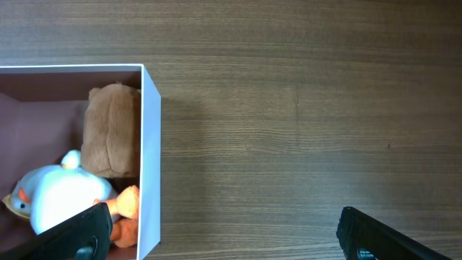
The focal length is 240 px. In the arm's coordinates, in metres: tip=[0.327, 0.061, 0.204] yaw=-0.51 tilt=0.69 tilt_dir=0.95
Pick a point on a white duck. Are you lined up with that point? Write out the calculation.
White duck: pixel (56, 191)
Where the gripper would land, going straight down: (213, 198)
Gap right in the picture ≈ -0.160 m
Gap up in the picture ≈ 0.007 m
Picture right, in the arm's axes = (cos(yaw), sin(yaw)) = (cos(-0.51), sin(-0.51)) = (0.873, -0.488)
Picture up, in the arm's axes = (-sin(yaw), cos(yaw)) = (0.488, 0.873)
Move = gap right * picture right + gap up * picture up = -0.160 * (0.873, -0.488) + 0.007 * (0.488, 0.873) = (-0.136, 0.084) m
Target = tip + move = (0.327, 0.061) + (-0.136, 0.084) = (0.191, 0.145) m
Distance to move = sqrt((-0.136)^2 + 0.084^2) = 0.160 m
Lined up (within 0.02 m)? 0.160 >= 0.02, so no
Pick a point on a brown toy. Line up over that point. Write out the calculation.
Brown toy: pixel (110, 151)
Where the gripper would land, going straight down: (213, 198)
Gap right in the picture ≈ -0.109 m
Gap up in the picture ≈ 0.047 m
Picture right, in the arm's axes = (cos(yaw), sin(yaw)) = (cos(-0.51), sin(-0.51)) = (0.873, -0.488)
Picture up, in the arm's axes = (-sin(yaw), cos(yaw)) = (0.488, 0.873)
Move = gap right * picture right + gap up * picture up = -0.109 * (0.873, -0.488) + 0.047 * (0.488, 0.873) = (-0.072, 0.094) m
Target = tip + move = (0.327, 0.061) + (-0.072, 0.094) = (0.255, 0.155) m
Distance to move = sqrt((-0.072)^2 + 0.094^2) = 0.118 m
Lined up before the move (within 0.02 m)? 0.118 >= 0.02, so no
